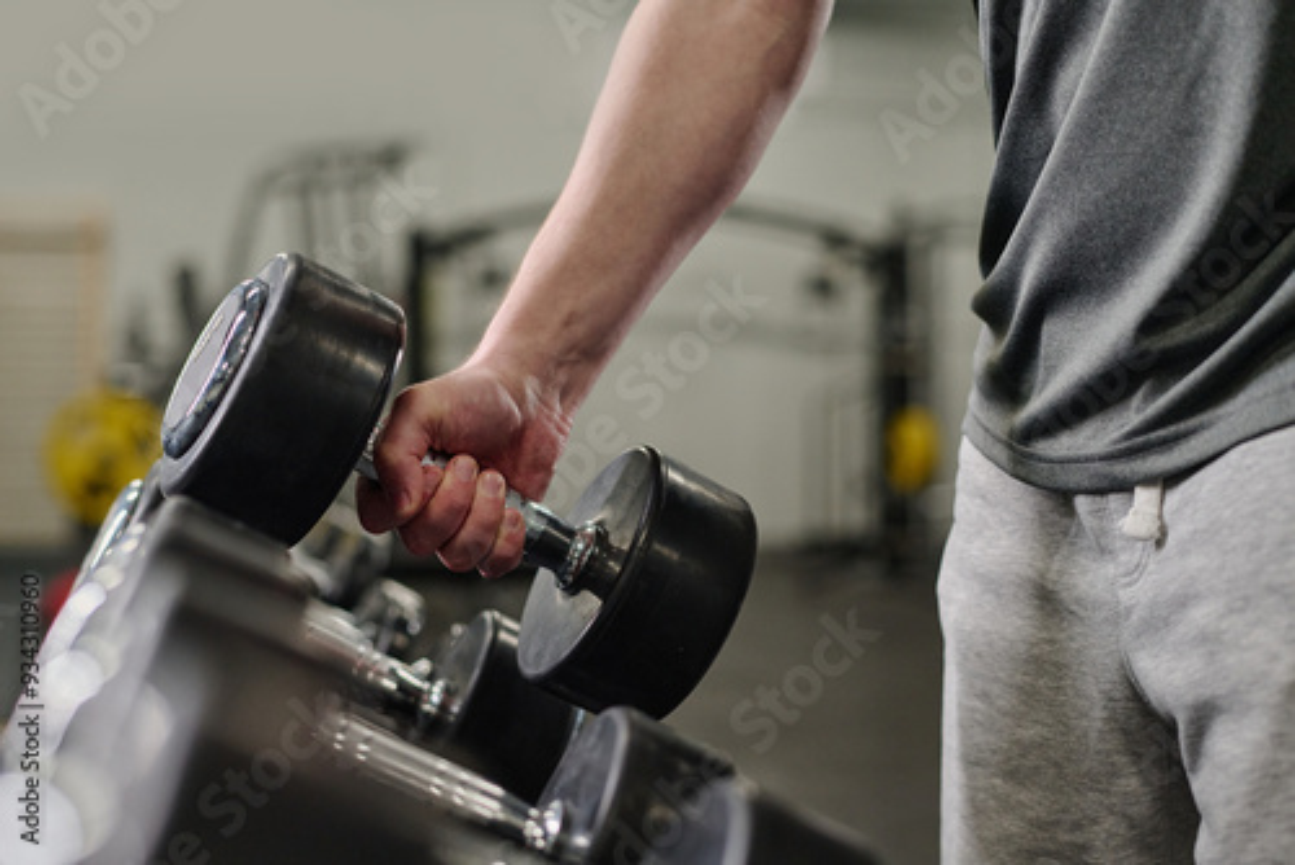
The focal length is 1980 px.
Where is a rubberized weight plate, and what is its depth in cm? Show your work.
Location: (281, 397)
Edge pixels: (218, 508), (345, 280)
Size in the image = √((345 - 218)² + (508 - 280)²) = 261 px
Physical size ≈ 12.1 cm
Depth = focal length × physical size / size in the image = 1980 × 12.1 / 261 = 91.8 cm
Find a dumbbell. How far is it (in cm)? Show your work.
Location: (322, 426)
Edge pixels: (192, 353), (726, 633)
Size in the image = √((726 - 192)² + (633 - 353)²) = 603 px
Physical size ≈ 29.9 cm
Depth = focal length × physical size / size in the image = 1980 × 29.9 / 603 = 98.2 cm
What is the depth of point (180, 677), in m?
0.755
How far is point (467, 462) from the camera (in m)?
1.025
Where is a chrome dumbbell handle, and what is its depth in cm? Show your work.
Location: (540, 529)
Edge pixels: (366, 446), (596, 589)
Size in the image = √((596 - 366)² + (589 - 446)²) = 271 px
Physical size ≈ 14.0 cm
Depth = focal length × physical size / size in the image = 1980 × 14.0 / 271 = 102.3 cm
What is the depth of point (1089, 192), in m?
0.973
